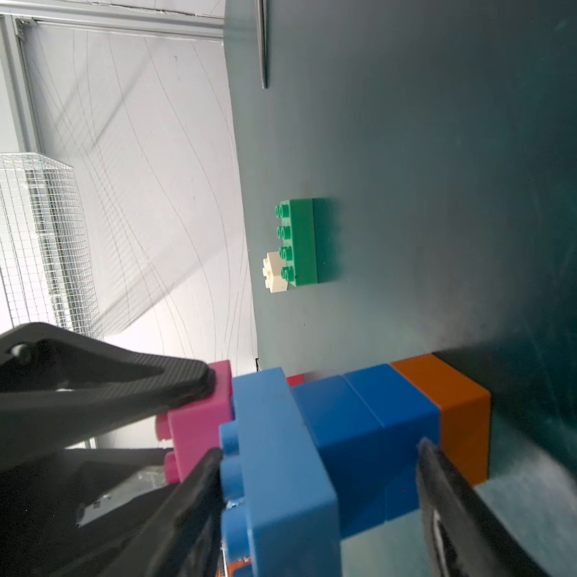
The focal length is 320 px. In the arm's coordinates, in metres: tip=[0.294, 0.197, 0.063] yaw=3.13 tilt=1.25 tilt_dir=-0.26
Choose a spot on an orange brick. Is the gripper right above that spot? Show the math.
Orange brick: at (453, 399)
Spot straight below the gripper: (470, 427)
Error right in the picture ≈ 0.006 m, ignoring height (the point only appears left of the landing spot because of the viewpoint)
Error up in the picture ≈ 0.016 m
Picture right, in the arm's axes = (cos(yaw), sin(yaw)) = (cos(3.13), sin(3.13)) = (-1.000, 0.012)
Picture up, in the arm's axes = (-sin(yaw), cos(yaw)) = (-0.012, -1.000)
Move = error right · picture right + error up · picture up = 0.006 · (-1.000, 0.012) + 0.016 · (-0.012, -1.000) = (-0.006, -0.016) m
Goal = tip + move = (0.294, 0.197) + (-0.006, -0.016) = (0.288, 0.181) m
Length of the move = √((-0.006)² + (-0.016)²) = 0.017 m
Lined up (within 0.02 m)? 0.017 < 0.02, so yes
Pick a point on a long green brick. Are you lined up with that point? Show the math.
Long green brick: at (303, 242)
Spot straight below the gripper: (470, 427)
Error right in the picture ≈ -0.166 m
Error up in the picture ≈ 0.044 m
Picture right, in the arm's axes = (cos(yaw), sin(yaw)) = (cos(3.13), sin(3.13)) = (-1.000, 0.012)
Picture up, in the arm's axes = (-sin(yaw), cos(yaw)) = (-0.012, -1.000)
Move = error right · picture right + error up · picture up = -0.166 · (-1.000, 0.012) + 0.044 · (-0.012, -1.000) = (0.165, -0.046) m
Goal = tip + move = (0.294, 0.197) + (0.165, -0.046) = (0.459, 0.151) m
Length of the move = √(0.165² + (-0.046)²) = 0.171 m
Lined up (within 0.02 m)? 0.171 ≥ 0.02, so no
